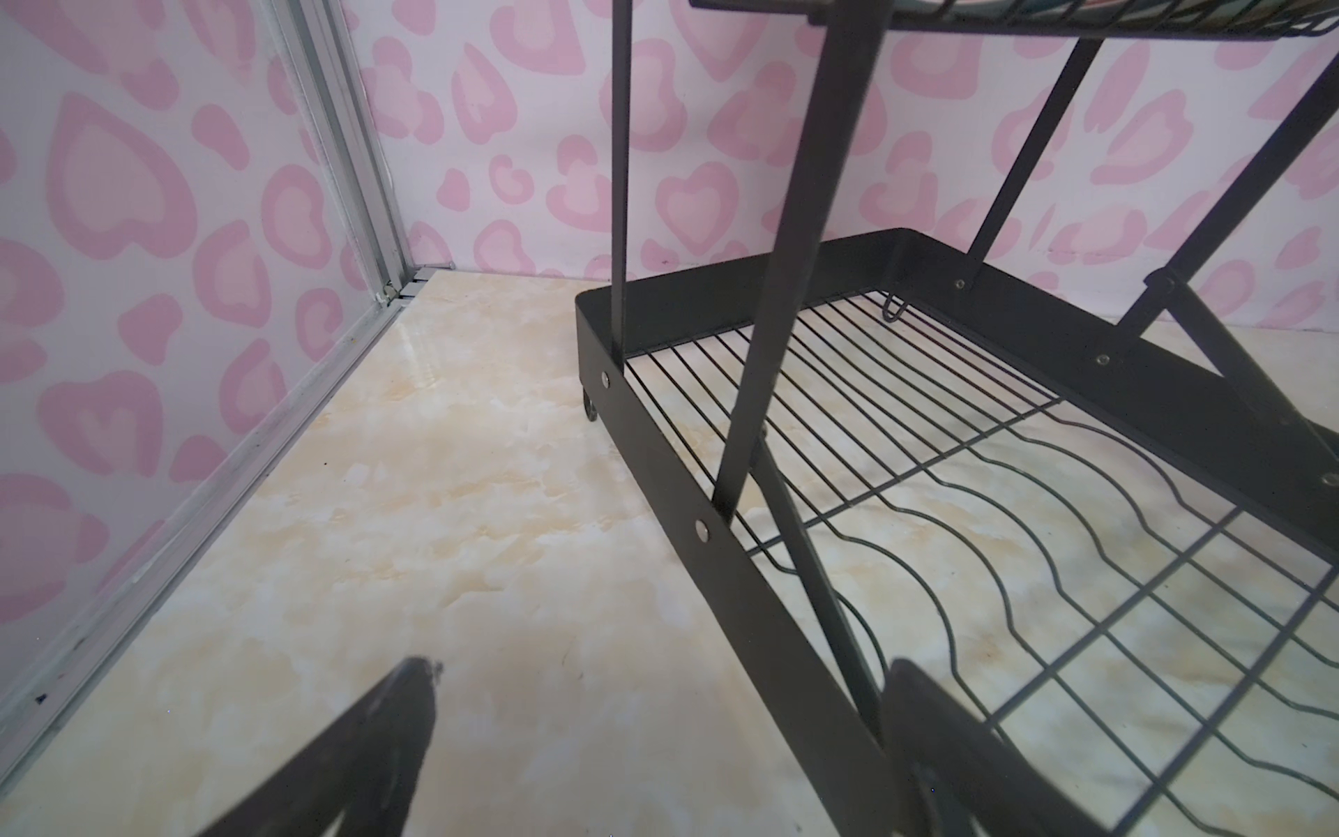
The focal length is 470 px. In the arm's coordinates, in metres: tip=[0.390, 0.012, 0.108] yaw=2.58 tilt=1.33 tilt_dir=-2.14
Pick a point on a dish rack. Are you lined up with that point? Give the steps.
Dish rack: pixel (1043, 510)
Spot straight below the gripper: (638, 811)
Error right in the picture ≈ 0.219 m
Error up in the picture ≈ 0.124 m
Picture right, in the arm's axes = (cos(yaw), sin(yaw)) = (cos(2.58), sin(2.58)) = (-0.846, 0.533)
Picture up, in the arm's axes = (-sin(yaw), cos(yaw)) = (-0.533, -0.846)
Move = error right · picture right + error up · picture up = 0.219 · (-0.846, 0.533) + 0.124 · (-0.533, -0.846) = (-0.251, 0.012) m
New position = tip + move = (0.390, 0.012) + (-0.251, 0.012) = (0.139, 0.024) m
Length of the move = √((-0.251)² + 0.012²) = 0.251 m
Lined up (within 0.02 m)? 0.251 ≥ 0.02, so no
